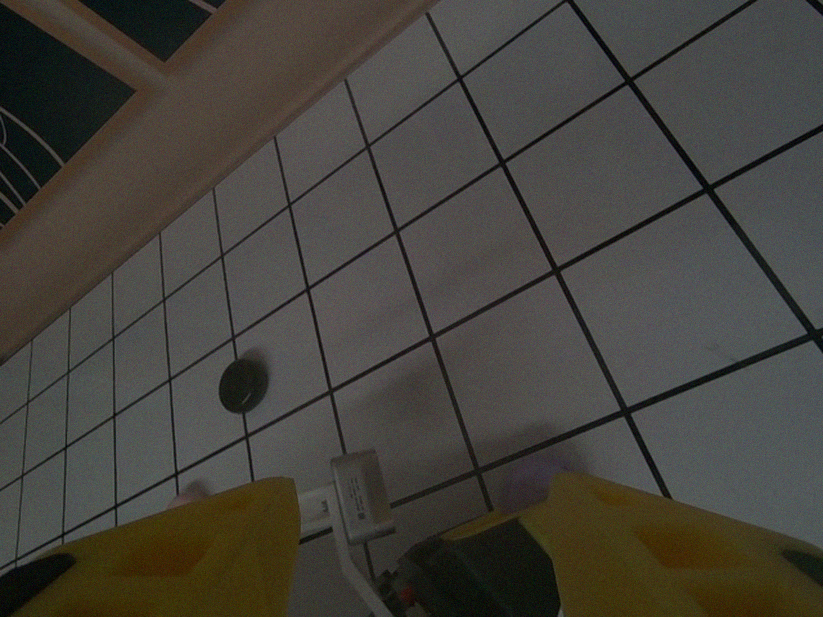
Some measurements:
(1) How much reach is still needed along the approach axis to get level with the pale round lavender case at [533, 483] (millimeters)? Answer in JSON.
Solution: {"estimate_mm": 148}
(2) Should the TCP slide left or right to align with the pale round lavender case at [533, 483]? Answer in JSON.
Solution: {"estimate": "right"}
